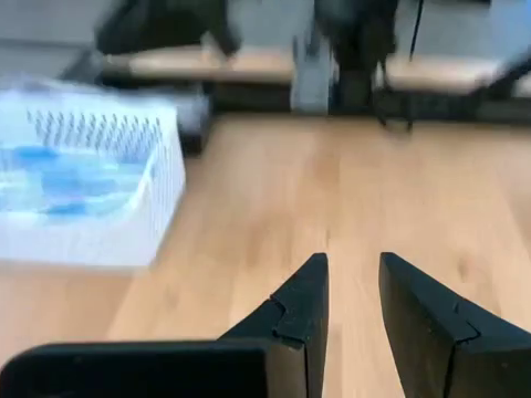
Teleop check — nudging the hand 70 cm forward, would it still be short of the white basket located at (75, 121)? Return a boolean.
False
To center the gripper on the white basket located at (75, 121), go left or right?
Left, no doubt.
